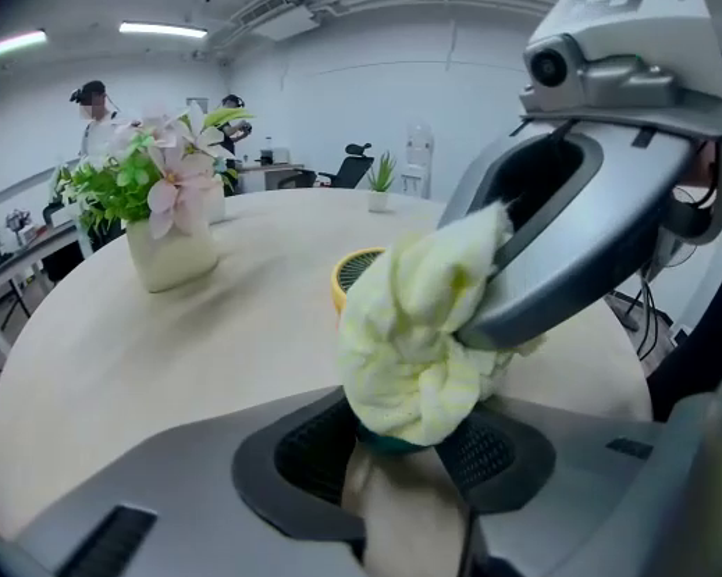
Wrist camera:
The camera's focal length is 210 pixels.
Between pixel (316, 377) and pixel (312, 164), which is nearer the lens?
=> Pixel (316, 377).
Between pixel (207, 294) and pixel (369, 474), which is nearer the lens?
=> Pixel (369, 474).
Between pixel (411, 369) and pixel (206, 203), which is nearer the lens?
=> Pixel (411, 369).
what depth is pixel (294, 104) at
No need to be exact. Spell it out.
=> Two hundred seventy-three centimetres.
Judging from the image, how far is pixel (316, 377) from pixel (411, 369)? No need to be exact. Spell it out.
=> Seven centimetres.
